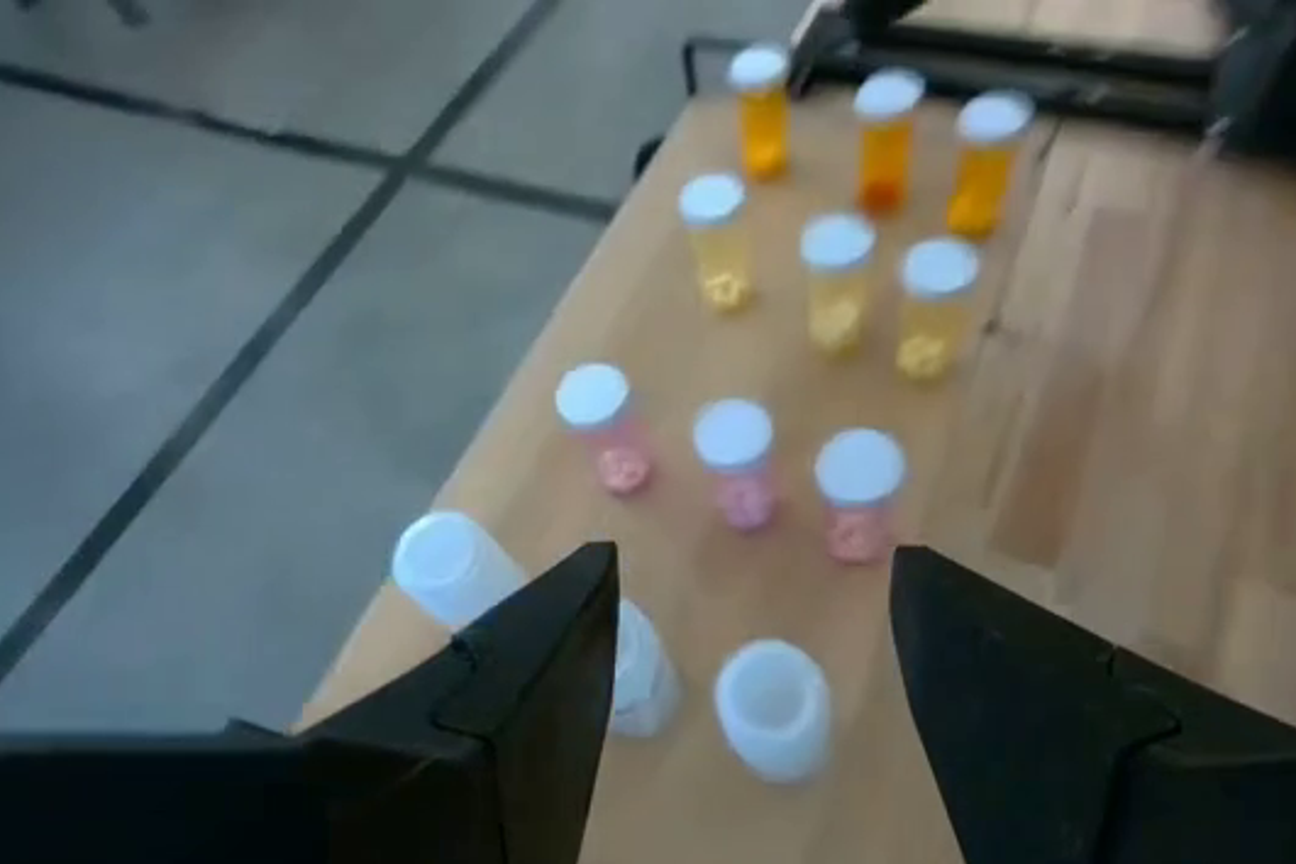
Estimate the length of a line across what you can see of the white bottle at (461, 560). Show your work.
Real span ≈ 3.1 cm
Edges: (418, 604), (487, 535)
Apparent span = √((487 - 418)² + (604 - 535)²) = 98 px
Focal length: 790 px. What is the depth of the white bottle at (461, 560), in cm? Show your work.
Depth = focal length · real span / apparent span = 790 · 3.1 / 98 = 25.0 cm
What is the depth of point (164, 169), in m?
2.18
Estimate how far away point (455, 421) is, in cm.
160.3
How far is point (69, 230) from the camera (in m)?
2.09
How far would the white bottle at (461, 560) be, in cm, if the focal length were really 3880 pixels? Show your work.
Depth = focal length · real span / apparent span = 3880 · 3.1 / 98 = 122.7 cm
